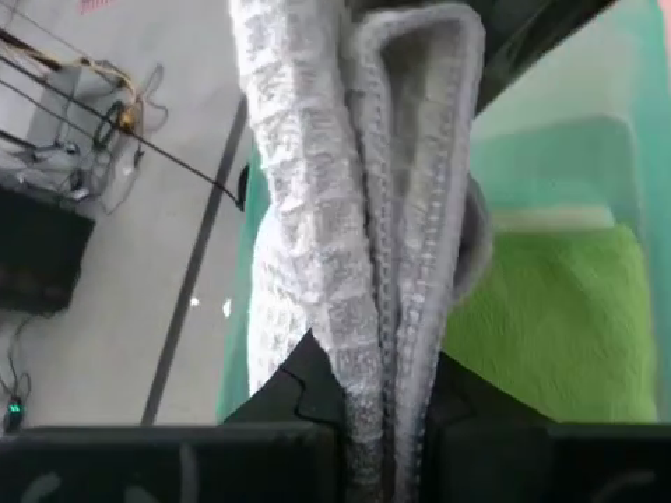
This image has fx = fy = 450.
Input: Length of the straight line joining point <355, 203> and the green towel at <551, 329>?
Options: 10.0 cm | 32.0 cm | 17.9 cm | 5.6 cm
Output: 10.0 cm
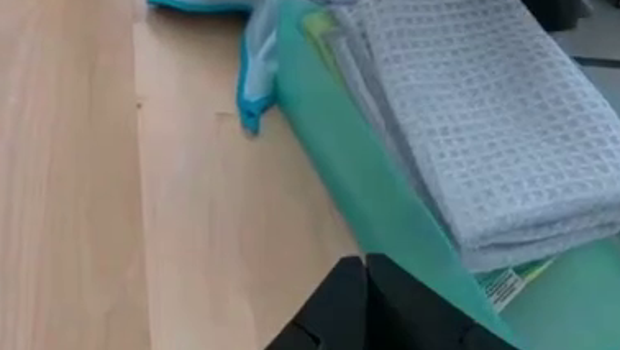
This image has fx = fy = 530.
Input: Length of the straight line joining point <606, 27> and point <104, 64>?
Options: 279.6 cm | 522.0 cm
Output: 279.6 cm
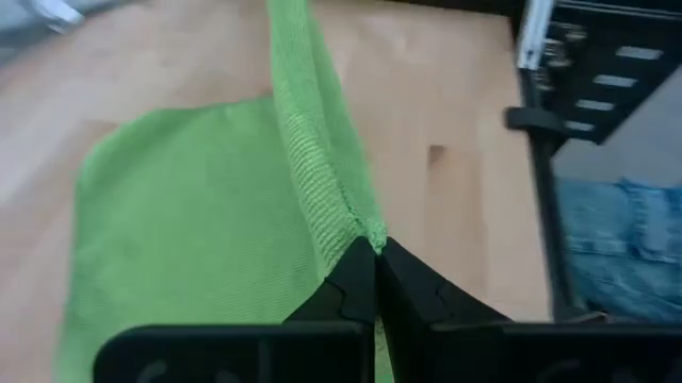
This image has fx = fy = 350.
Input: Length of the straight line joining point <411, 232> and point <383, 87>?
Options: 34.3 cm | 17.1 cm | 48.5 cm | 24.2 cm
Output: 17.1 cm
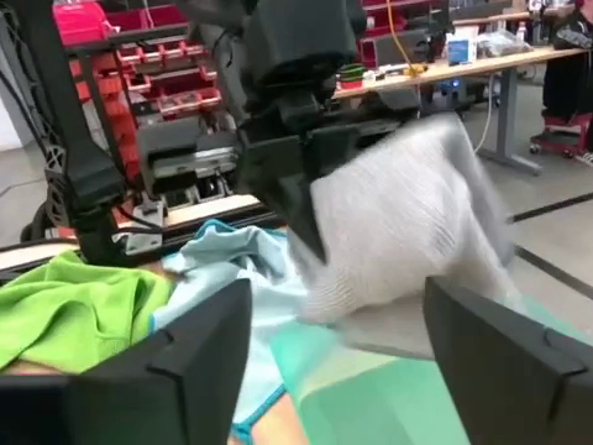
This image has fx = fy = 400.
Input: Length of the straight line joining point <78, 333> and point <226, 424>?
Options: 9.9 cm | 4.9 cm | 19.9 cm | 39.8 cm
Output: 39.8 cm
